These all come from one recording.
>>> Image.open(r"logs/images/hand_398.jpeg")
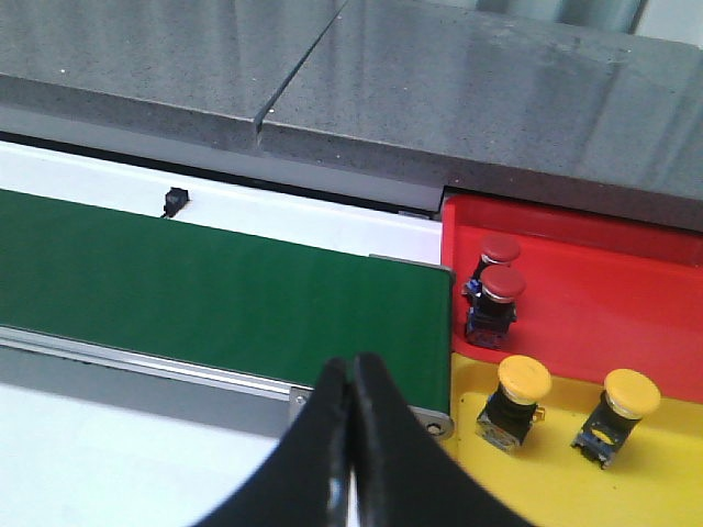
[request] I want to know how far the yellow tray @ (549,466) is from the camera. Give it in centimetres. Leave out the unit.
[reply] 41.5
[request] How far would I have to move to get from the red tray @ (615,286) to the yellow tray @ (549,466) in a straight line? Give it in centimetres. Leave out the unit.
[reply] 25.6
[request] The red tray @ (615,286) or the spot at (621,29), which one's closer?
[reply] red tray @ (615,286)
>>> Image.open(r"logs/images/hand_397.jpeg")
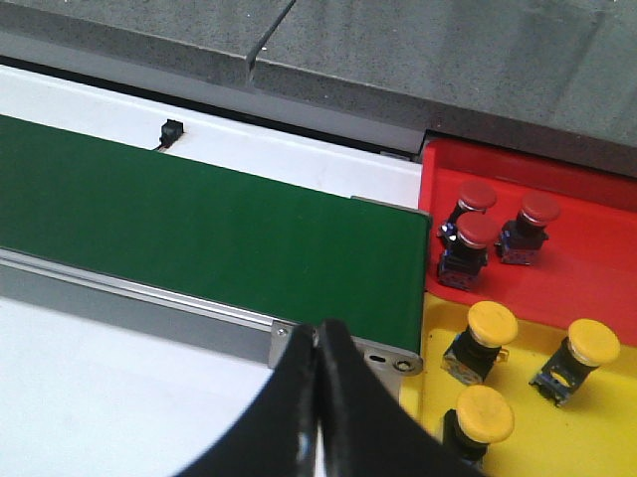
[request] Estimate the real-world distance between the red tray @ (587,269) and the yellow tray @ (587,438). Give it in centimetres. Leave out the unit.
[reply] 19.4
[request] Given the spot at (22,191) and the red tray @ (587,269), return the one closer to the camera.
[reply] spot at (22,191)
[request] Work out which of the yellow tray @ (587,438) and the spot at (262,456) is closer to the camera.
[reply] spot at (262,456)
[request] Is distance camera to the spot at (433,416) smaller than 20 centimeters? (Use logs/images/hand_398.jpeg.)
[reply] no
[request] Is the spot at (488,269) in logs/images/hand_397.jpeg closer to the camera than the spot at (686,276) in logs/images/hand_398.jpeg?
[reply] yes
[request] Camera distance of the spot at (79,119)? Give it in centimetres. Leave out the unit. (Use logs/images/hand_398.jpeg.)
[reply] 65.0
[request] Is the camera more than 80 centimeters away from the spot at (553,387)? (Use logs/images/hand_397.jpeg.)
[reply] no
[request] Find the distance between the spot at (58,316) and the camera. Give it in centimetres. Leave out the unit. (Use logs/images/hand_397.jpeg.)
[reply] 41.9
